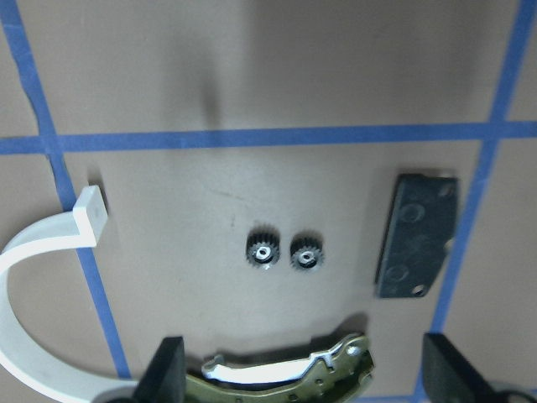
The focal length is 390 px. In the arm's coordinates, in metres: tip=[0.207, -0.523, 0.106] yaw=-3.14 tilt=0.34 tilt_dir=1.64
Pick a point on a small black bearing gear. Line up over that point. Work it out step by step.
Small black bearing gear: at (262, 245)
Going straight down, the gripper lands at: (287, 229)
Offset right in the picture ≈ -0.016 m
Offset up in the picture ≈ -0.007 m
Picture right, in the arm's axes = (cos(yaw), sin(yaw)) = (cos(-3.14), sin(-3.14)) = (-1.000, -0.002)
Picture up, in the arm's axes = (-sin(yaw), cos(yaw)) = (0.002, -1.000)
Move = offset right × picture right + offset up × picture up = -0.016 × (-1.000, -0.002) + (-0.007) × (0.002, -1.000) = (0.016, 0.007) m
Goal = tip + move = (0.207, -0.523) + (0.016, 0.007) = (0.223, -0.516) m
Distance to move = √(0.016² + 0.007²) = 0.017 m
Lined up to begin with (within 0.02 m)? 0.017 < 0.02, so yes
